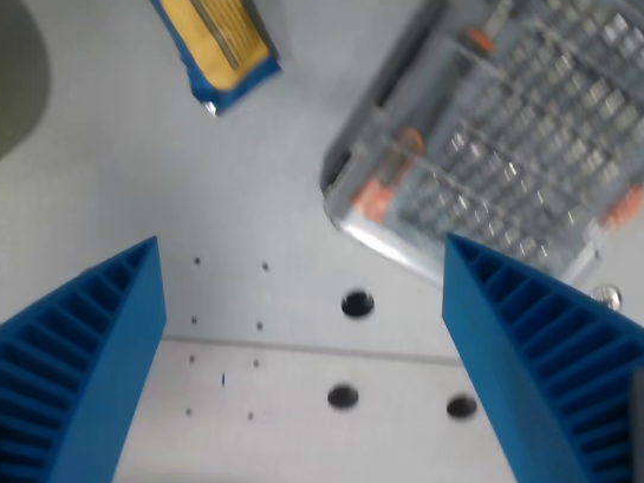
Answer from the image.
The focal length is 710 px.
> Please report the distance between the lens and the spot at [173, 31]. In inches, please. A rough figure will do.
12
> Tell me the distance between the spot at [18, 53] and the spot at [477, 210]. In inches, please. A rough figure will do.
9
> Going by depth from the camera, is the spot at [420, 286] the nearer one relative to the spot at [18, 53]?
no
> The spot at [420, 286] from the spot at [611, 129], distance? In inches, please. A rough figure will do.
5
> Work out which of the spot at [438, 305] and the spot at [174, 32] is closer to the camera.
spot at [174, 32]
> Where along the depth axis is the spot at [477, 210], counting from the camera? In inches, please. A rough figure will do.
14
